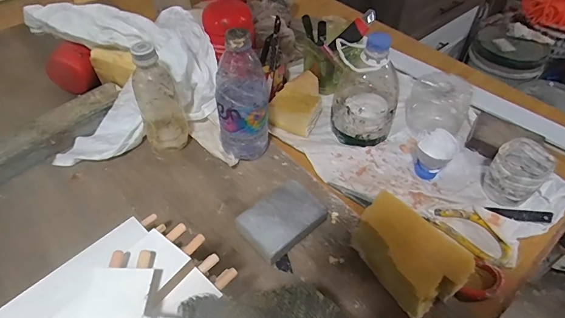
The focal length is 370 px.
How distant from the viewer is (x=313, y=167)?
0.561m

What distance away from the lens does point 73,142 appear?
0.571m

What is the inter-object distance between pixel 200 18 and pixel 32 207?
1.237 feet

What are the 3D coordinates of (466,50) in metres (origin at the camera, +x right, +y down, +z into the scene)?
(0.788, -0.465, 1.603)

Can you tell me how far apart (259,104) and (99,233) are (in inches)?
10.63

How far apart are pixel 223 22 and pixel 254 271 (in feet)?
1.296

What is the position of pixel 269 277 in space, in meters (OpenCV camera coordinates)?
(-0.015, 0.140, 0.443)

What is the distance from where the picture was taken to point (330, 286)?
0.436 metres

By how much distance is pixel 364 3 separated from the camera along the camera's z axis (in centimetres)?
129.1

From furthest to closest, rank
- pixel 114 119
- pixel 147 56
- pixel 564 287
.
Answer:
pixel 564 287
pixel 114 119
pixel 147 56

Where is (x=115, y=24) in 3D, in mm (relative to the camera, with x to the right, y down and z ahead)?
(-256, -206, 573)

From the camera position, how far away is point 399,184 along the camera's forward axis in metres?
0.544

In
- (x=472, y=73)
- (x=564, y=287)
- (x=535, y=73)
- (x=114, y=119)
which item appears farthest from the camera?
(x=535, y=73)

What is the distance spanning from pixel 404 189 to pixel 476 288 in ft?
0.496

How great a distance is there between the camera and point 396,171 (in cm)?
55.8

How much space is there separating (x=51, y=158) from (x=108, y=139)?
3.34 inches

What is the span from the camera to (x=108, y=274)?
0.871ft

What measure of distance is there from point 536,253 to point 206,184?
0.443 meters

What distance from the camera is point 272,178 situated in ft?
1.776

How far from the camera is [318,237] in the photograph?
18.84 inches

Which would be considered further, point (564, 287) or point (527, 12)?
point (527, 12)

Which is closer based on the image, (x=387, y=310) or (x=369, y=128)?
(x=387, y=310)

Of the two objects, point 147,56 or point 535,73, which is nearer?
point 147,56
